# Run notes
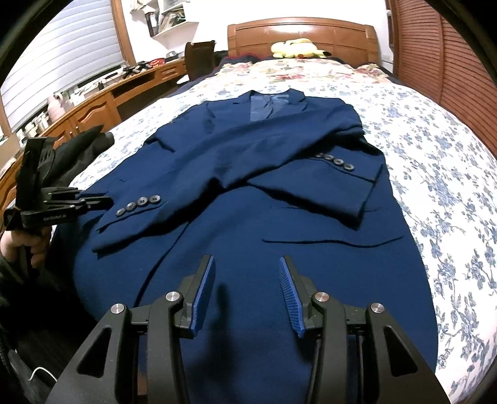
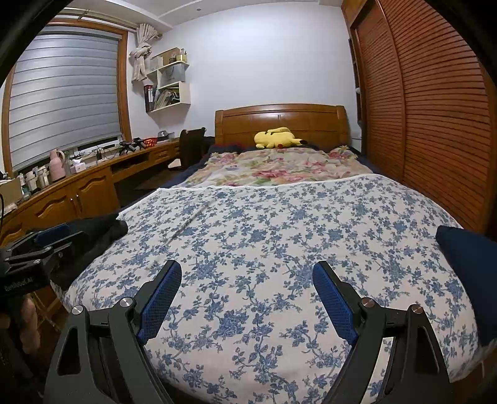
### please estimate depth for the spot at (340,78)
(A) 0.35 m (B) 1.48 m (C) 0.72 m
(B)

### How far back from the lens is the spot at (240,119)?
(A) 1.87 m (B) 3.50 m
(A)

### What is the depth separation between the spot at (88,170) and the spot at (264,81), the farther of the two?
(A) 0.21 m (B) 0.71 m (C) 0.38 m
(B)

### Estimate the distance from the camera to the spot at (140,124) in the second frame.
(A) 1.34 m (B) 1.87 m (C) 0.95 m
(B)

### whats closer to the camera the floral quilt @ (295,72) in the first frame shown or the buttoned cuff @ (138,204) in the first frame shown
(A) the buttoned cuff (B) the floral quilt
(A)

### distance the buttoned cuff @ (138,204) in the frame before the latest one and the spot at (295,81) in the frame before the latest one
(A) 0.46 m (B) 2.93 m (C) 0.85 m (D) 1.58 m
(C)

